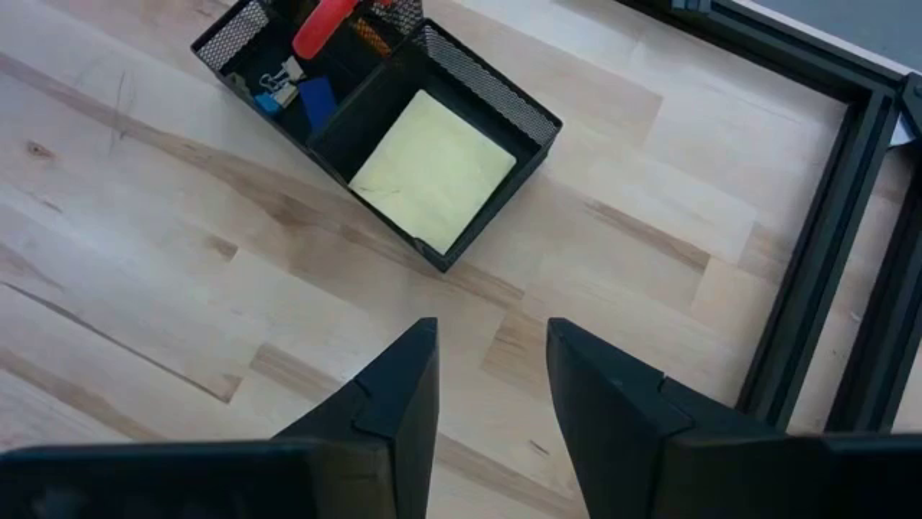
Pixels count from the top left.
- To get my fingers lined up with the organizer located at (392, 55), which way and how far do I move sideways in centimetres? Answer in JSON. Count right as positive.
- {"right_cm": -5.0}
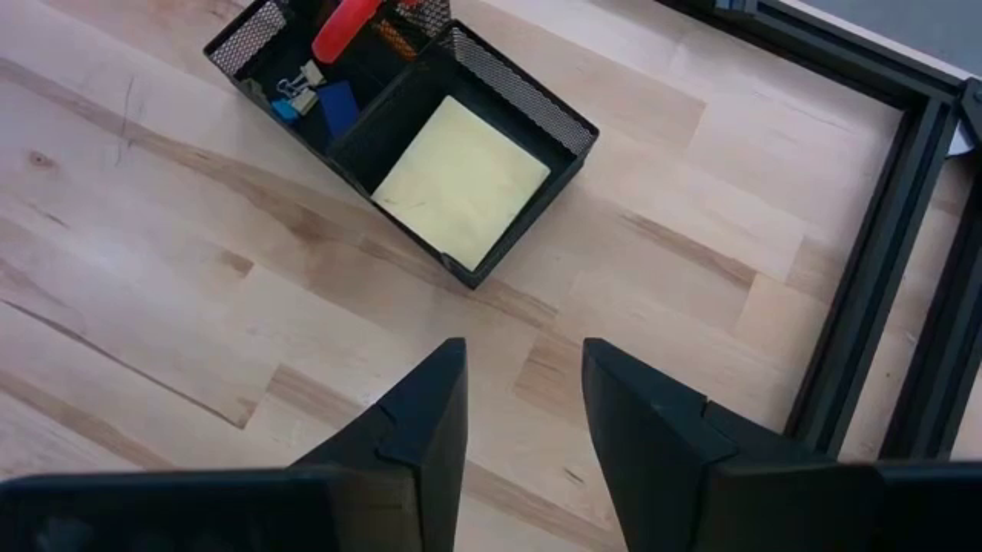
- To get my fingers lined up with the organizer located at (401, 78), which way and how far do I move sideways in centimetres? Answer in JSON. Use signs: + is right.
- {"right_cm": -5.9}
